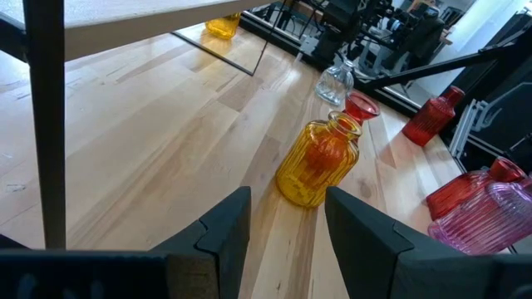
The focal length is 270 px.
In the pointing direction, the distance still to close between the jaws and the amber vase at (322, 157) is five inches.
